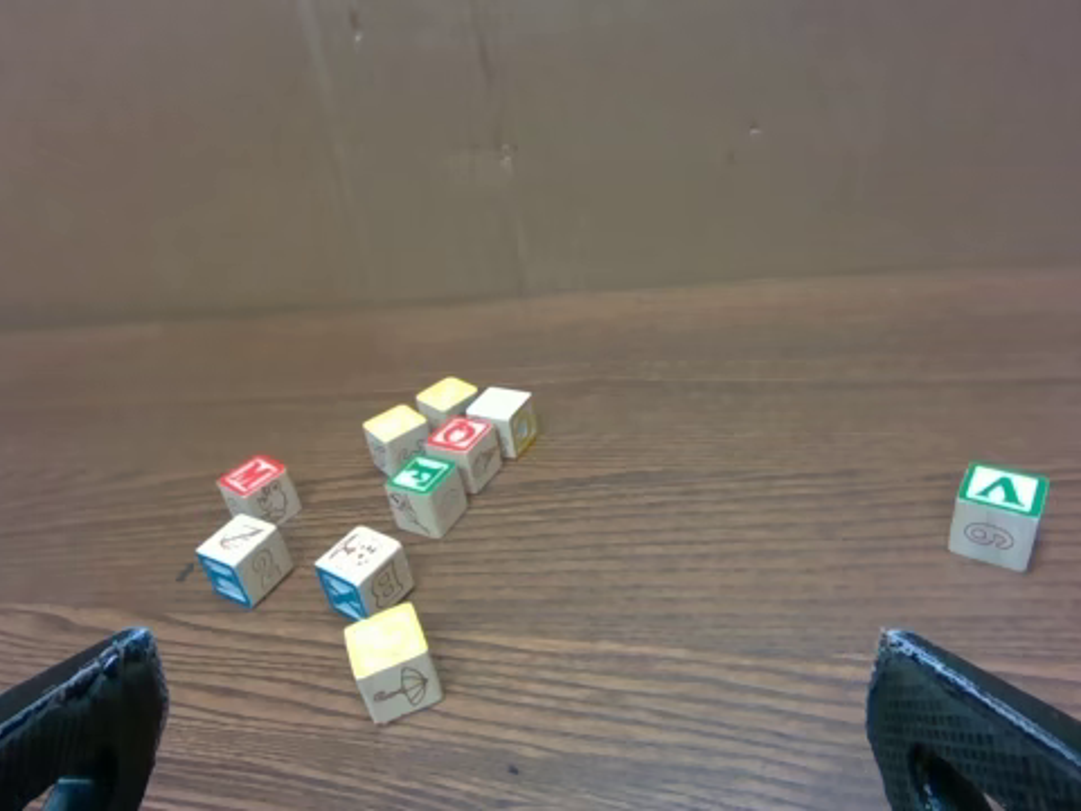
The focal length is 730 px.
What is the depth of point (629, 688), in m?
0.29
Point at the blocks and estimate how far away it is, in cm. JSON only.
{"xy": [361, 571], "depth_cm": 33.0}
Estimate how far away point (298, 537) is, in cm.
40.7
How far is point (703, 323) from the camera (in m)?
0.54
